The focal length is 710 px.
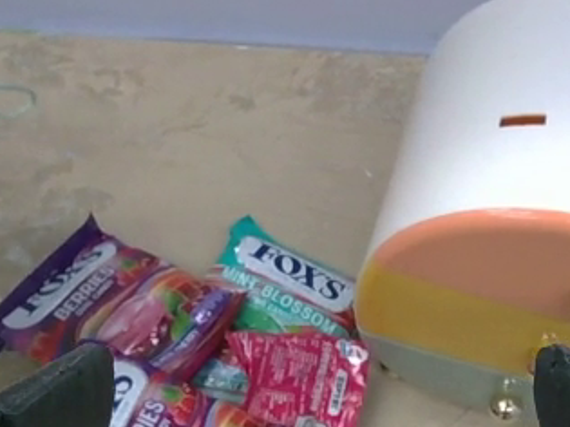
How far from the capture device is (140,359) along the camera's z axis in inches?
18.74

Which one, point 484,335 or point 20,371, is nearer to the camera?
point 484,335

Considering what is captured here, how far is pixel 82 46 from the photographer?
70.1 cm

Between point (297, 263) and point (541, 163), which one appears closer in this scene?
point (541, 163)

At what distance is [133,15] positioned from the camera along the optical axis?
704 millimetres

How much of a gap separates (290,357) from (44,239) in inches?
9.26

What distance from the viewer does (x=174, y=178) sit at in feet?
2.031

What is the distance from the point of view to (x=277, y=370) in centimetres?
47.9

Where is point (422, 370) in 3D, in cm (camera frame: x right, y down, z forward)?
(9.1, 10.4, 46.0)

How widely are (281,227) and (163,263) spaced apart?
0.107m

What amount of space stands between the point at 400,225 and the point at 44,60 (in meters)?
0.459

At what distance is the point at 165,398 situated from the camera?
42.4cm

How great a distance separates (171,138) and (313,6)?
0.605 ft

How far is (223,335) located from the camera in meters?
0.498

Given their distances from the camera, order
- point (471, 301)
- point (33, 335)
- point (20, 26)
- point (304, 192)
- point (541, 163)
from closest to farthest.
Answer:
point (541, 163)
point (471, 301)
point (33, 335)
point (304, 192)
point (20, 26)

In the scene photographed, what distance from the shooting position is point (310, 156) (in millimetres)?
634

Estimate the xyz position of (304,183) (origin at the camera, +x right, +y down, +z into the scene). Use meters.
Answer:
(0.018, -0.024, 0.618)

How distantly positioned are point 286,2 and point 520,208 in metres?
0.428

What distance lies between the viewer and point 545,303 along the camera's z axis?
353 millimetres

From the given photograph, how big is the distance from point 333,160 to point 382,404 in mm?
224

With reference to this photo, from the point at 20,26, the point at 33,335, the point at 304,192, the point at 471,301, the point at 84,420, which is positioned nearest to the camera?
the point at 84,420

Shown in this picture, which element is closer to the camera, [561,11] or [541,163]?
[541,163]

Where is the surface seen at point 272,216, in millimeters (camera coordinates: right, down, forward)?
(-10, 3, 599)
